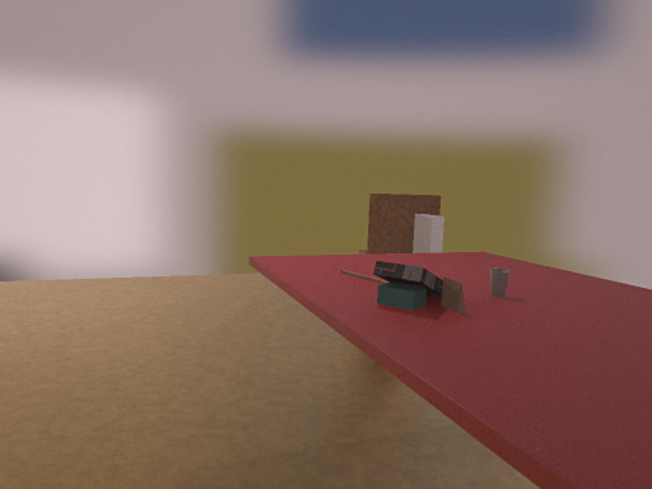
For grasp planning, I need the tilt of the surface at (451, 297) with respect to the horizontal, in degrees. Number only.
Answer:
90
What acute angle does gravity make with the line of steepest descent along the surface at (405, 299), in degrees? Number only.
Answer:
0
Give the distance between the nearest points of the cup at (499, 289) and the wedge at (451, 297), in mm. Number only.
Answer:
175
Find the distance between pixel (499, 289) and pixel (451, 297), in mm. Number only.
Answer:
208
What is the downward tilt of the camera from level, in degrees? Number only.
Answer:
7
